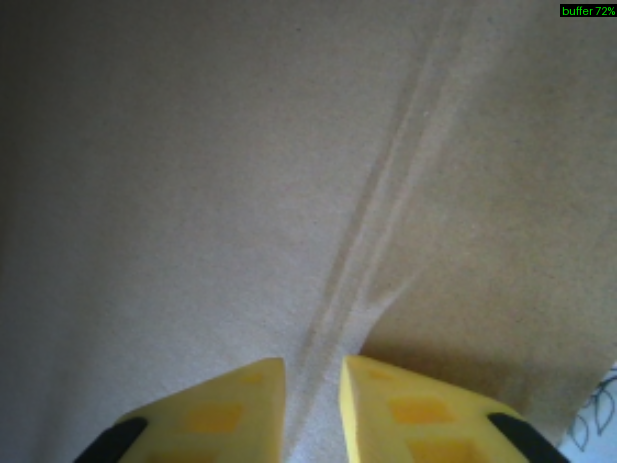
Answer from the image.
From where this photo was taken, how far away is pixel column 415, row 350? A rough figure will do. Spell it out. nine centimetres
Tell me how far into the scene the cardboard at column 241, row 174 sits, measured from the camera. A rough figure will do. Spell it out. ten centimetres
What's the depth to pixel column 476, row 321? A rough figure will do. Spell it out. eight centimetres
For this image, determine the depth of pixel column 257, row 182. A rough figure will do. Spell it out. ten centimetres
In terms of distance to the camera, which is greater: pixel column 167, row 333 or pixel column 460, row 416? pixel column 167, row 333
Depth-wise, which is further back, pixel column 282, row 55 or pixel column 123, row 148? pixel column 123, row 148
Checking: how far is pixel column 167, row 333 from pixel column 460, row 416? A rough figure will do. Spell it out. nine centimetres
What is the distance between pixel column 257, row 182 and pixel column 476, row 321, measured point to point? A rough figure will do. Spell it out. six centimetres
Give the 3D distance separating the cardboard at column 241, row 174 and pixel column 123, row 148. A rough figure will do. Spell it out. five centimetres
